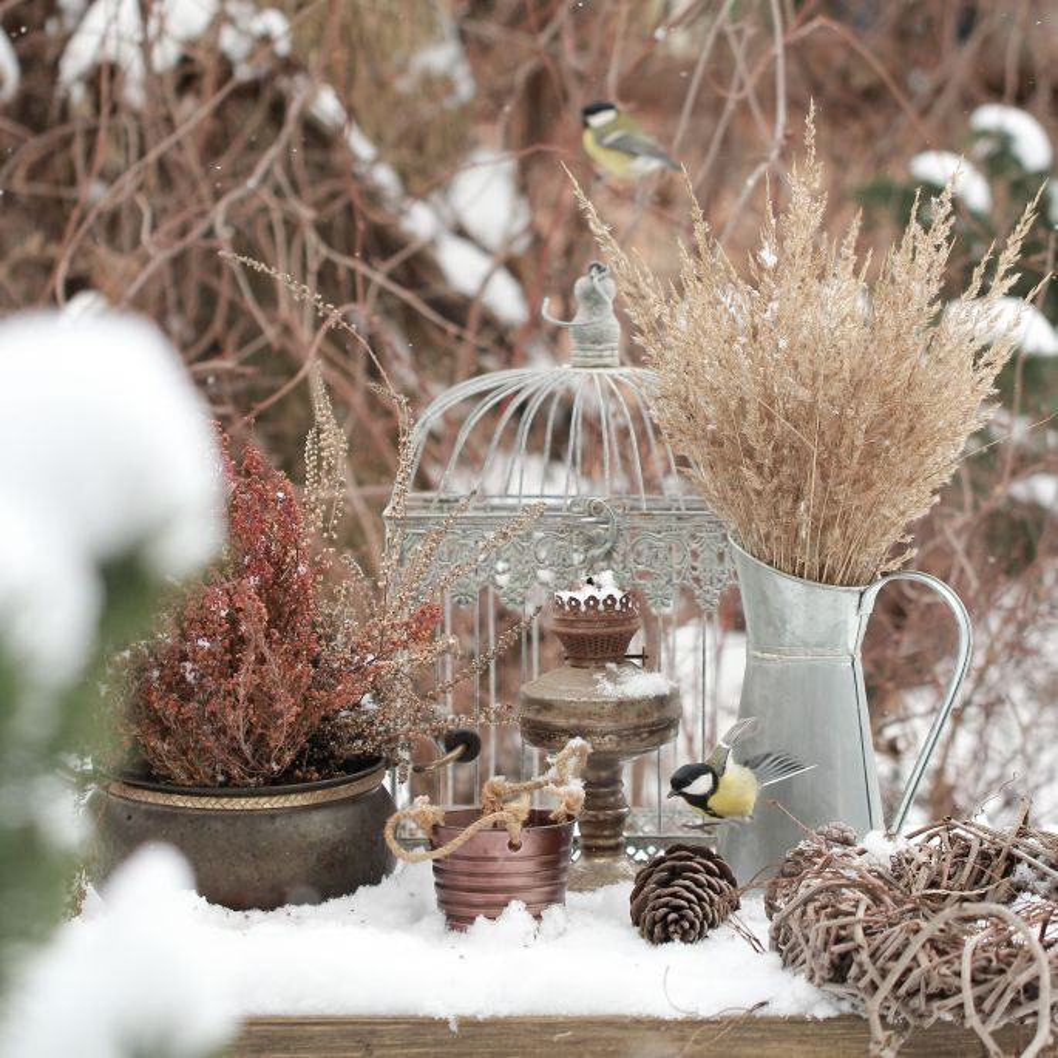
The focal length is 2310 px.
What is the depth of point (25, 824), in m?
0.967
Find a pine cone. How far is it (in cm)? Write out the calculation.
Location: (683, 895)
Edge pixels: (632, 924), (729, 867)
Size in pixels = sqrt((729 - 632)^2 + (924 - 867)^2) = 113 px
Physical size: about 9.2 cm
Depth = focal length * physical size / size in pixels = 2310 * 9.2 / 113 = 188.1 cm
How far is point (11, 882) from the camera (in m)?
0.966
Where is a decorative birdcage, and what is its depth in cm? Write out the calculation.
Location: (581, 518)
Edge pixels: (512, 369), (664, 828)
Size in pixels = sqrt((664 - 512)^2 + (828 - 369)^2) = 484 px
Physical size: about 49.0 cm
Depth = focal length * physical size / size in pixels = 2310 * 49.0 / 484 = 233.9 cm
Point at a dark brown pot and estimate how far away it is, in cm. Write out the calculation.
Location: (257, 836)
Edge pixels: (96, 830), (383, 842)
Size in pixels = sqrt((383 - 96)^2 + (842 - 830)^2) = 287 px
Physical size: about 23.9 cm
Depth = focal length * physical size / size in pixels = 2310 * 23.9 / 287 = 192.4 cm
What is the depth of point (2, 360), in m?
0.952
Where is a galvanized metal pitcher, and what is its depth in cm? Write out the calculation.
Location: (819, 706)
Edge pixels: (773, 867), (831, 586)
Size in pixels = sqrt((831 - 773)^2 + (867 - 586)^2) = 287 px
Physical size: about 25.1 cm
Depth = focal length * physical size / size in pixels = 2310 * 25.1 / 287 = 202.0 cm
